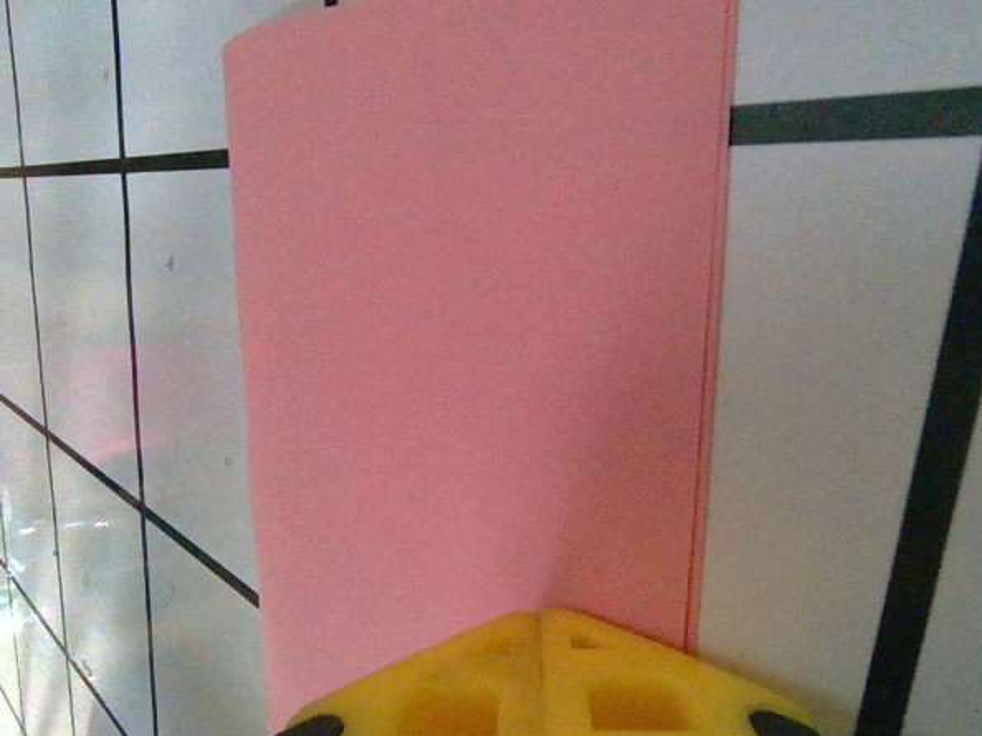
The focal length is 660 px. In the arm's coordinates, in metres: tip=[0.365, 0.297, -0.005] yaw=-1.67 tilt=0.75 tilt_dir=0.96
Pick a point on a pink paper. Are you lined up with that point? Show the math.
Pink paper: pixel (475, 182)
Going straight down, the gripper lands at: (542, 645)
Offset right in the picture ≈ -0.003 m
Offset up in the picture ≈ 0.063 m
Picture right, in the arm's axes = (cos(yaw), sin(yaw)) = (cos(-1.67), sin(-1.67)) = (-0.099, -0.995)
Picture up, in the arm's axes = (-sin(yaw), cos(yaw)) = (0.995, -0.099)
Move = offset right * picture right + offset up * picture up = -0.003 * (-0.099, -0.995) + 0.063 * (0.995, -0.099) = (0.063, -0.003) m
Goal = tip + move = (0.365, 0.297) + (0.063, -0.003) = (0.428, 0.294) m
Length of the move = sqrt(0.063^2 + (-0.003)^2) = 0.063 m
Lined up (within 0.02 m)? 0.063 >= 0.02, so no
